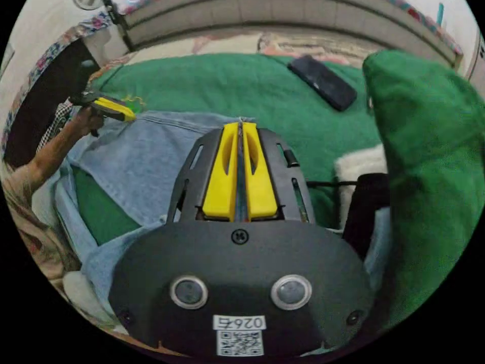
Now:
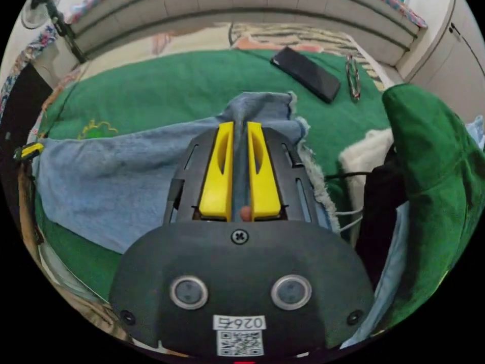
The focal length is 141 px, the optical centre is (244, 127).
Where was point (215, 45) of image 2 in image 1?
[243, 49]
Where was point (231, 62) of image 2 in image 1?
[251, 64]
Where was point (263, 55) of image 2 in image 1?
[283, 60]
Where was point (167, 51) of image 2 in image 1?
[202, 51]
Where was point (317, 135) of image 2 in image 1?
[318, 139]
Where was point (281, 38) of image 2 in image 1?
[307, 49]
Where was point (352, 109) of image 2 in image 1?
[365, 121]
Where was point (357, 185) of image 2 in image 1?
[348, 195]
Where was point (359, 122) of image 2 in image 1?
[370, 134]
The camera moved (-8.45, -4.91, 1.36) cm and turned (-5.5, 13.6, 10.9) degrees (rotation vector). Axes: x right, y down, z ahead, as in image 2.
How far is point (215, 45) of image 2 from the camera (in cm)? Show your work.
In image 1: (243, 49)
Lens distortion: too large to triangulate
Depth by eye ≈ 50.4 cm
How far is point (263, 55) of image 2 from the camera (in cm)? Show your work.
In image 1: (283, 60)
Lens distortion: too large to triangulate
Depth by eye ≈ 42.8 cm
